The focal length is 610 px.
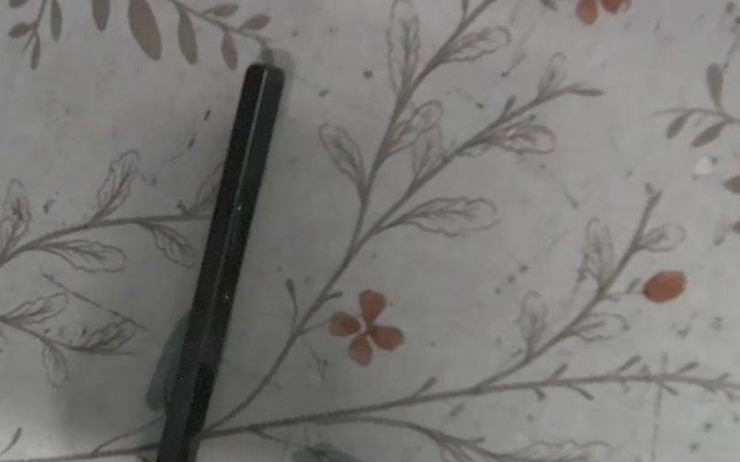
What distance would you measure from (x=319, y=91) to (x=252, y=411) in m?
0.064

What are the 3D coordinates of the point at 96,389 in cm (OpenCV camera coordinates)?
(-5.8, 3.2, 12.0)

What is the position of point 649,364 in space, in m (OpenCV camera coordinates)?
(0.052, 0.026, 0.143)

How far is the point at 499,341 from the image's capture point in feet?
0.450

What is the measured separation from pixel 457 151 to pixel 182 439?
7.9 cm

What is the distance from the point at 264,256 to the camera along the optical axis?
0.127 meters

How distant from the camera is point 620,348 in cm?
14.2

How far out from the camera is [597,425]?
0.141 meters

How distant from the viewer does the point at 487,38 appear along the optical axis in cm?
13.6

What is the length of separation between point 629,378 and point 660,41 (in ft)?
0.203

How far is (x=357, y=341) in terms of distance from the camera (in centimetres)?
13.1

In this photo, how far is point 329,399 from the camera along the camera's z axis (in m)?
0.130

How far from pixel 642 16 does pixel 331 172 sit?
0.214 feet

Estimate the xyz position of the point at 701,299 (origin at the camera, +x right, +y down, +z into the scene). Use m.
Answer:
(0.061, 0.013, 0.145)

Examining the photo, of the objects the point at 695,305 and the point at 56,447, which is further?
the point at 695,305

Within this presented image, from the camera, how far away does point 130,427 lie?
12.1cm

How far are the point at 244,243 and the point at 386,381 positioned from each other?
0.040 m

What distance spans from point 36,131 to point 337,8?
0.067m

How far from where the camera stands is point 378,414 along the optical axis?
13.2cm

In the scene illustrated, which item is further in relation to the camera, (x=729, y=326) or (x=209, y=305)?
(x=729, y=326)

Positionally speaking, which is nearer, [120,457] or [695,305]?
[120,457]
